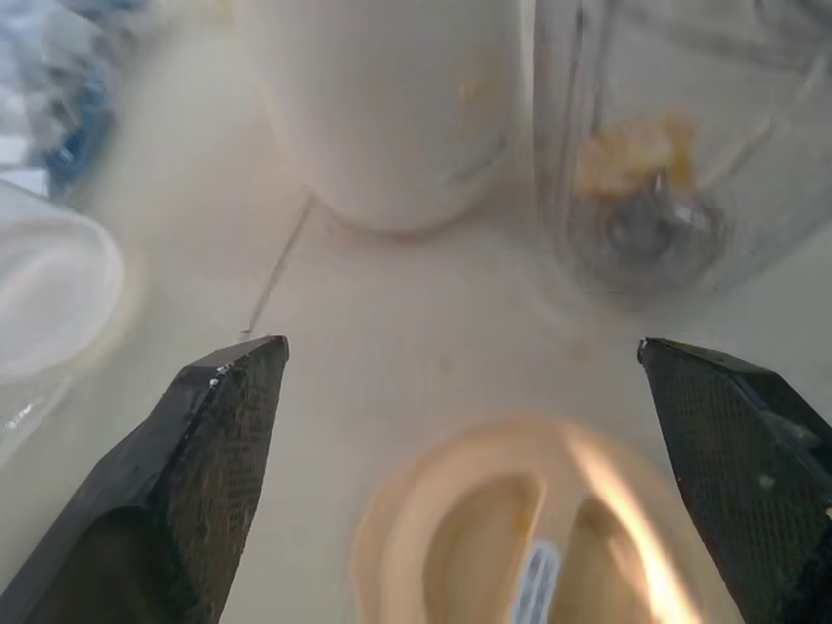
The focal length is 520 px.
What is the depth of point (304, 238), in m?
0.28
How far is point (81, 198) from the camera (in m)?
0.31
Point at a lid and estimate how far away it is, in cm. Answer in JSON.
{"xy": [61, 265], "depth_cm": 27.8}
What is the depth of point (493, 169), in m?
0.26
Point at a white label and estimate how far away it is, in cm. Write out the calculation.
Pixel: (538, 579)
Edges: (521, 580), (554, 588)
Size in the image = √((554 - 521)² + (588 - 580)²) = 34 px
Actual size ≈ 1.1 cm
Depth = focal length × actual size / size in the image = 520 × 1.1 / 34 = 16.8 cm
